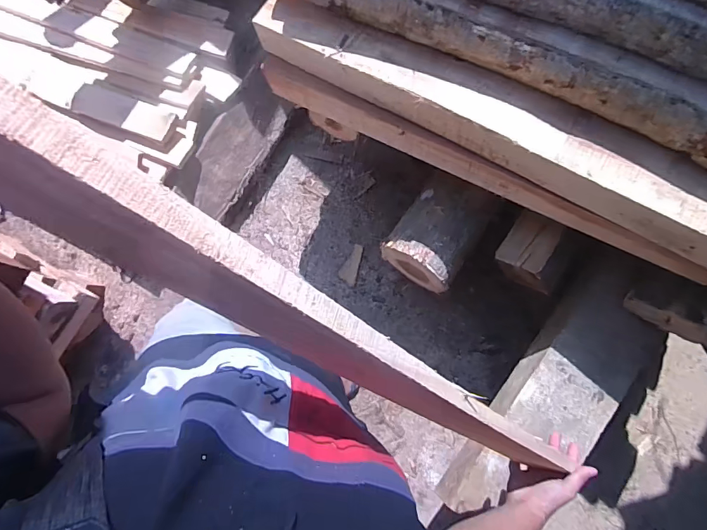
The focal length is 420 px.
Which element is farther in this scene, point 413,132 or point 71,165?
point 413,132

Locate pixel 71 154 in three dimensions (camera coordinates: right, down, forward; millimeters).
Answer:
(-115, -45, 169)

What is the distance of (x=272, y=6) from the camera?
0.905 meters

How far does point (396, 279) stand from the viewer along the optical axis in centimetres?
147.9

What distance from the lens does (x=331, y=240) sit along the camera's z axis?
4.907ft

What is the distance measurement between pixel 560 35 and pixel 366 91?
0.363 metres

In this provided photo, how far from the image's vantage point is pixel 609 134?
74.0cm

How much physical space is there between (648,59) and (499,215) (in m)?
0.693

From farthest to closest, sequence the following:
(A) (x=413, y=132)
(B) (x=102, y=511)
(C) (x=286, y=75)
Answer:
(C) (x=286, y=75)
(A) (x=413, y=132)
(B) (x=102, y=511)

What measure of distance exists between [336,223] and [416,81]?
74.7cm

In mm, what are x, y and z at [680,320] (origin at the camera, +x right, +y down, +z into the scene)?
(746, 127, 948)

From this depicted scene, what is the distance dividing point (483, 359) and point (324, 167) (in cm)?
91.6

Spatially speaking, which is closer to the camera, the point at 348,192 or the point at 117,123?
the point at 117,123

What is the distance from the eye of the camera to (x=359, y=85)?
2.838ft

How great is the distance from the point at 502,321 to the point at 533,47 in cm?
98.2

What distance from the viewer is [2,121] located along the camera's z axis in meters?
0.153

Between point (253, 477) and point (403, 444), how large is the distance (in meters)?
1.287

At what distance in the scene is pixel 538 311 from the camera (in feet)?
4.622

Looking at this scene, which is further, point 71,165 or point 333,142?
point 333,142

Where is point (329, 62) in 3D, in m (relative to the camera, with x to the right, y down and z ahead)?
(-0.051, -0.420, 0.861)

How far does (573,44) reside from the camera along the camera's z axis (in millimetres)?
677

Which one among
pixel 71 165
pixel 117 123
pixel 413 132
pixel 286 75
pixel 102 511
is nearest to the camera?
pixel 71 165

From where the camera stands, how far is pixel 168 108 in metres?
1.266
